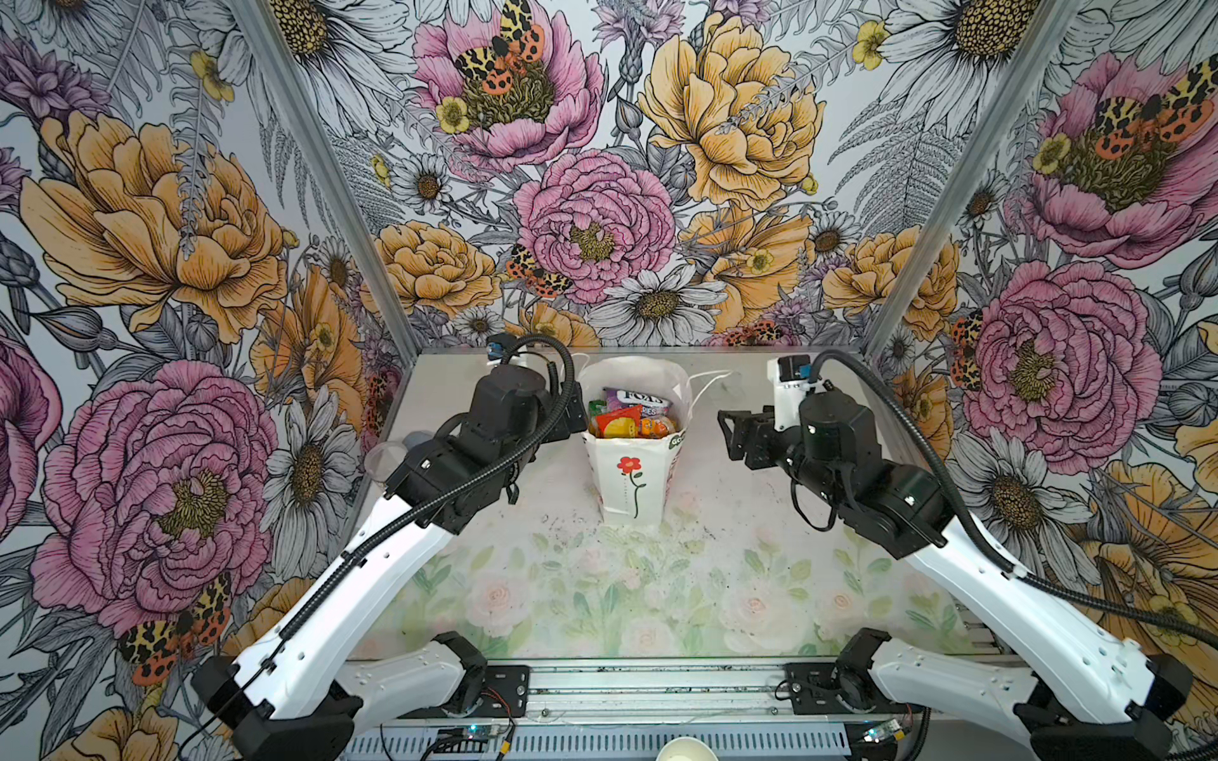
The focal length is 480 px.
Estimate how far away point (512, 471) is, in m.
0.509
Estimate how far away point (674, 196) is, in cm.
96.3
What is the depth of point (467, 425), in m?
0.483
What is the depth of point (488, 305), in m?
1.158
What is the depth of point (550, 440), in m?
0.608
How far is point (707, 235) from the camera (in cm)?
102.4
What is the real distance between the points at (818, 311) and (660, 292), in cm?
40.1
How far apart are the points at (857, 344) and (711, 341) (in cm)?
38.9
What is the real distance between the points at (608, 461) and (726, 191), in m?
0.587
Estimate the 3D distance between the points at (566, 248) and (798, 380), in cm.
64.7
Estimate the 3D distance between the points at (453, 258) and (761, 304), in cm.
72.1
